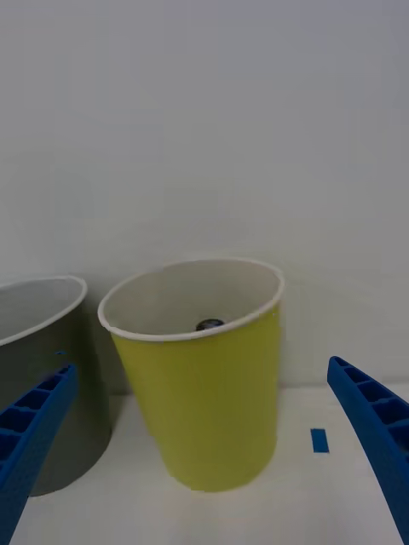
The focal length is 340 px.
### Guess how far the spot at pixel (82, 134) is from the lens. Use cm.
Around 41.9 cm

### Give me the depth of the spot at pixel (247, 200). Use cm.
Around 42.0 cm

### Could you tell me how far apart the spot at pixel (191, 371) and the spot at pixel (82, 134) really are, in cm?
Around 32.2 cm

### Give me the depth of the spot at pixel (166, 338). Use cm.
Around 28.7 cm

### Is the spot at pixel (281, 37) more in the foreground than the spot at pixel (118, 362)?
Yes

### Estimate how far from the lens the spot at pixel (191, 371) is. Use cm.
Around 30.5 cm

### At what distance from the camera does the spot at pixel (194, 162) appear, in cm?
Around 41.3 cm

